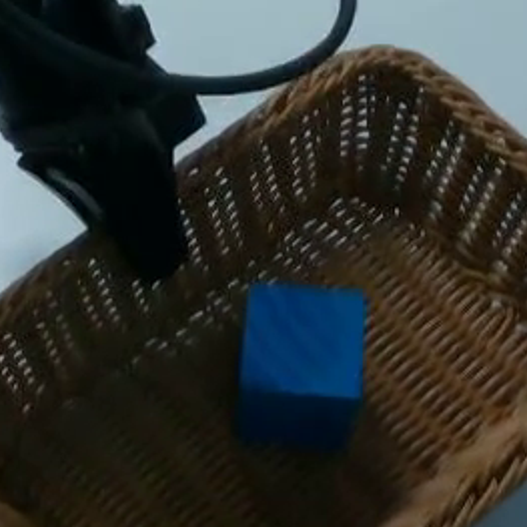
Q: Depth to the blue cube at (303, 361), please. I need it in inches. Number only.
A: 20
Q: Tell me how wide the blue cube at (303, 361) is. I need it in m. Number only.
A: 0.05
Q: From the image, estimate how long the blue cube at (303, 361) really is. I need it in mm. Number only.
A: 71
